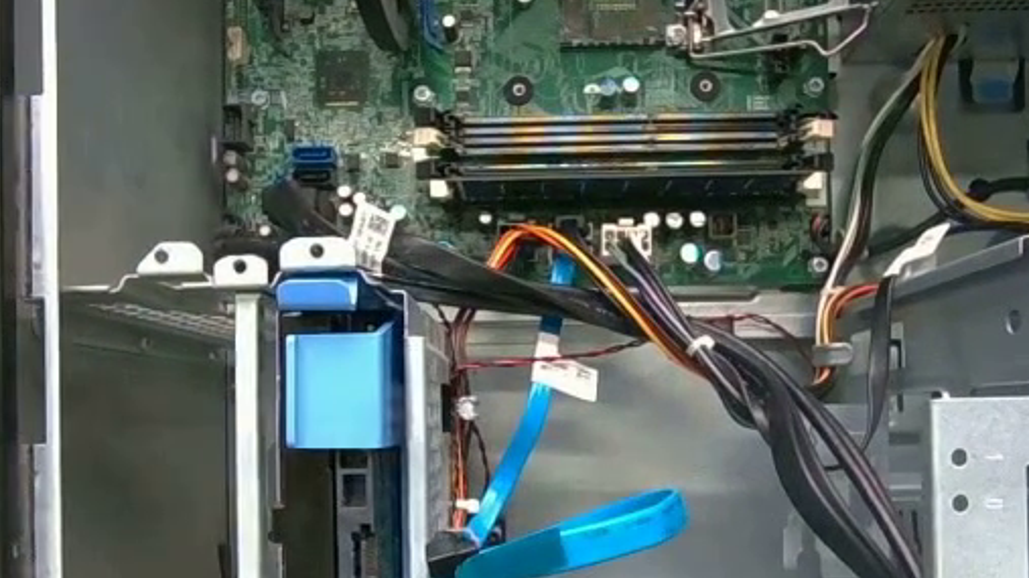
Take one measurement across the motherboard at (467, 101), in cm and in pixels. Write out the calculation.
Physical span ≈ 24.2 cm
Endpoints: (228, 101), (829, 101)
Span in the image = 829 - 228 = 601 px
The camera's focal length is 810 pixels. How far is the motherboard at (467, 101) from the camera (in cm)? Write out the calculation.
Depth = focal length * physical span / span in the image = 810 * 24.2 / 601 = 32.6 cm
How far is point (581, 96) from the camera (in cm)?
32.4
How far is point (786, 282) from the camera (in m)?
0.322
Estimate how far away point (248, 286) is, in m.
0.185
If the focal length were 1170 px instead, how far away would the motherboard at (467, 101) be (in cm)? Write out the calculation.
Depth = focal length * physical span / span in the image = 1170 * 24.2 / 601 = 47.1 cm
